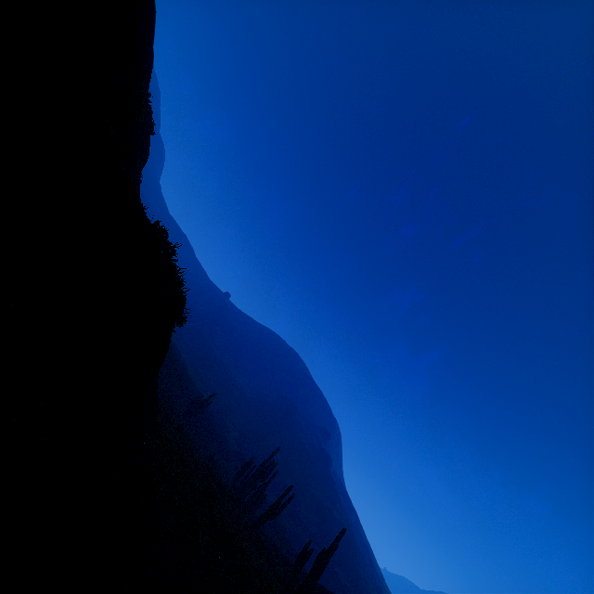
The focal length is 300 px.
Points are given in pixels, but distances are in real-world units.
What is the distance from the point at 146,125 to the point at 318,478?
69.3 metres

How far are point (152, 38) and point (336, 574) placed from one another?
206 feet

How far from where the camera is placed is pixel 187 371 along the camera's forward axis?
165 ft

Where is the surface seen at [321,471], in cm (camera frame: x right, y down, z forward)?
(547, 3871, 6606)

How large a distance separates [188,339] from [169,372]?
122 feet

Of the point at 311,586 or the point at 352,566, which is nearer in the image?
the point at 311,586

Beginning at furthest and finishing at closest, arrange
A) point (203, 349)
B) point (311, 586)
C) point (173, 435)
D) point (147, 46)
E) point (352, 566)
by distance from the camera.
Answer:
point (203, 349) > point (352, 566) > point (173, 435) > point (311, 586) > point (147, 46)

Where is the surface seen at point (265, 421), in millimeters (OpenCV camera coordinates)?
(-6922, 27793, 66125)

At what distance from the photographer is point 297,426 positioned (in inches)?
2916

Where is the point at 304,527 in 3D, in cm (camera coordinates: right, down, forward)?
(129, 3783, 4872)

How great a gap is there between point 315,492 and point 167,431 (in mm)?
52048

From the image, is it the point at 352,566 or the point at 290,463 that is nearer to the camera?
the point at 352,566

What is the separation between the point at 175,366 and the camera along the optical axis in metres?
38.5

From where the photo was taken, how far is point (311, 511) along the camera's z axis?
51688 mm

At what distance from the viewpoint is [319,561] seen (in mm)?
14633

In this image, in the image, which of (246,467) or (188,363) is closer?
(246,467)

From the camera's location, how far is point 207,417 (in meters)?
40.3

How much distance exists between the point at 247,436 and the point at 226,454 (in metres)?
19.4

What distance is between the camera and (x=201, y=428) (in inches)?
1485

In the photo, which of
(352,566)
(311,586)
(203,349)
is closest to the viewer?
(311,586)

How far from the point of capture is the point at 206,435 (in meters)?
37.8

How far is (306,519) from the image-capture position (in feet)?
165

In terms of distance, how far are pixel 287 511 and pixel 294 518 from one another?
165 cm
